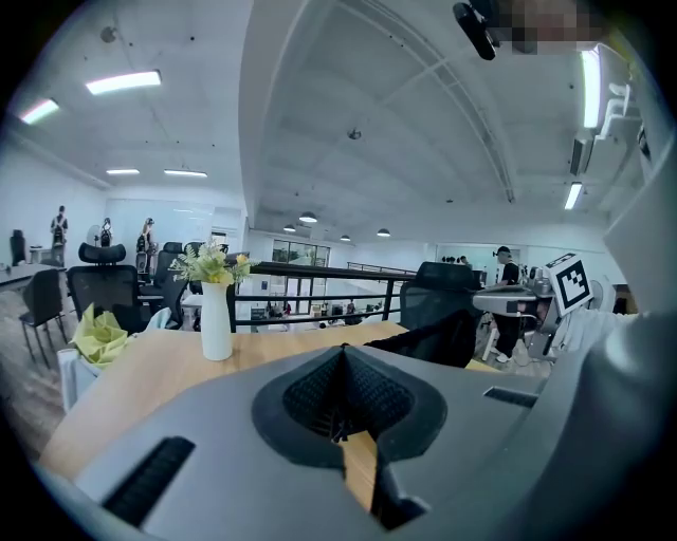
- point (432, 200) range from camera: 4.4 m.
- camera depth of point (476, 193): 3.4 m.
- closest to lens, point (460, 192) or point (329, 303): Point (460, 192).
